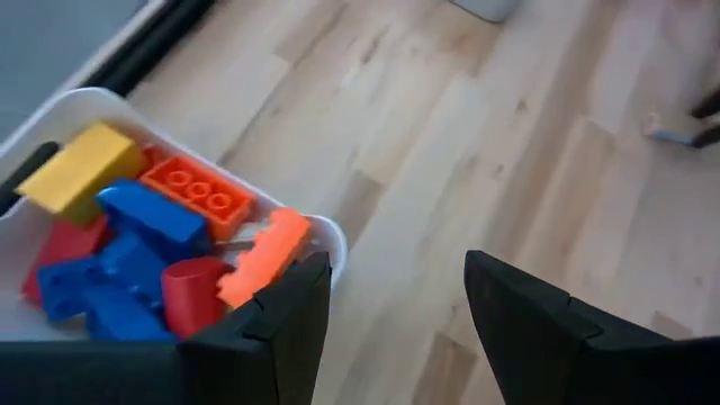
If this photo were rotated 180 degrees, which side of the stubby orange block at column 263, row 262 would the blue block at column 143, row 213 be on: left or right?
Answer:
right
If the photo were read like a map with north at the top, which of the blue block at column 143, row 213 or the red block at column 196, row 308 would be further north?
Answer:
the blue block
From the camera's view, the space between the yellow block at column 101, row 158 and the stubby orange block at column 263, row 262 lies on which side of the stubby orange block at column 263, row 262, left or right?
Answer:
left
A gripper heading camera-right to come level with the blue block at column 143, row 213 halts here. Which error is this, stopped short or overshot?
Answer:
overshot
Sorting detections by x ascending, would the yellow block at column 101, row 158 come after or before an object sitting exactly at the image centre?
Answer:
before
